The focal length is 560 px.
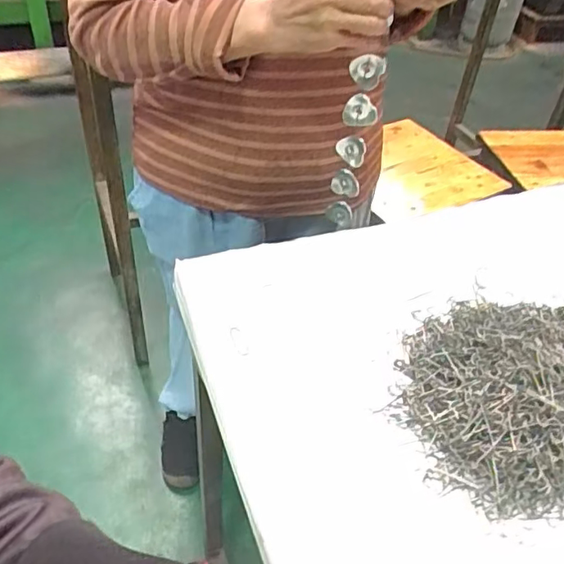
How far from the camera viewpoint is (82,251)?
69.89 inches

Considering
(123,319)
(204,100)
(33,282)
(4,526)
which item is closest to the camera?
(4,526)

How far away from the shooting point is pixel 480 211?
687 millimetres

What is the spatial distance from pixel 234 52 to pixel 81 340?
1211 millimetres

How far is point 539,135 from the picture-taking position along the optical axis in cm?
123.1

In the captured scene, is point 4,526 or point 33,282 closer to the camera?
point 4,526

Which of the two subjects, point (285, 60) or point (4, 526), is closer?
point (4, 526)

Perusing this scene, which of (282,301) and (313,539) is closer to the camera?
(313,539)

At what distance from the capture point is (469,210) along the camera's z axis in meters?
0.693

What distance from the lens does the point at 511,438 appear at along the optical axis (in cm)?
42.3

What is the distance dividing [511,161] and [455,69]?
1.691 meters

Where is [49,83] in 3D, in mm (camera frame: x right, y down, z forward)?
(-1046, -891, 2514)

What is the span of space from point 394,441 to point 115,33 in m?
0.481

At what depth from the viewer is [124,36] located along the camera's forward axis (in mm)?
571

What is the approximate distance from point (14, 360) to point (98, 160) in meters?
0.621

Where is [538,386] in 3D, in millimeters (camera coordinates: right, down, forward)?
(203, 83, 443)

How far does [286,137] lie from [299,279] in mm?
181

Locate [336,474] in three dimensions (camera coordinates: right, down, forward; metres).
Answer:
(0.043, 0.151, 0.438)

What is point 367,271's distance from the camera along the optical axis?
0.596 meters

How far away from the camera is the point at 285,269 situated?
59.5 centimetres

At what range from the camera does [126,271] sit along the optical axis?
1.306 m

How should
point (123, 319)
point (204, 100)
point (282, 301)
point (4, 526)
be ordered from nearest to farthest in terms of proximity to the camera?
point (4, 526), point (282, 301), point (204, 100), point (123, 319)

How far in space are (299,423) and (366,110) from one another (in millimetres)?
325
